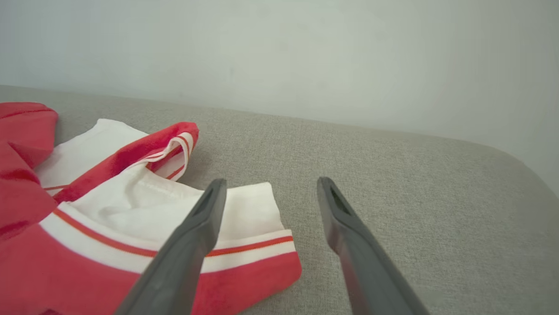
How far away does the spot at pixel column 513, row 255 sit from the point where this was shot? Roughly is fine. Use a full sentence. Along the camera's viewing axis, the spot at pixel column 513, row 255 is 17 cm out.
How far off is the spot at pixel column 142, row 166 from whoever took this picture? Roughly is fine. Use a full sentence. Measured from the camera, the spot at pixel column 142, row 166 is 17 cm away.
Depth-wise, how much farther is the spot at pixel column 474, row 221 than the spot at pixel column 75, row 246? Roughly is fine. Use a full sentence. The spot at pixel column 474, row 221 sits deeper in the scene than the spot at pixel column 75, row 246, by 7 cm.
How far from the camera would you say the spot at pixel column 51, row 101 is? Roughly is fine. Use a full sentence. The z-distance from the camera to the spot at pixel column 51, row 101 is 33 cm.
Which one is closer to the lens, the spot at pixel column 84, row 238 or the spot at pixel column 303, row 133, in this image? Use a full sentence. Checking the spot at pixel column 84, row 238 against the spot at pixel column 303, row 133, the one with less depth is the spot at pixel column 84, row 238.
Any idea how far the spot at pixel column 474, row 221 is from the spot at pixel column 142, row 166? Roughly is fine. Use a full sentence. The estimated distance from the spot at pixel column 142, row 166 to the spot at pixel column 474, row 221 is 29 cm.
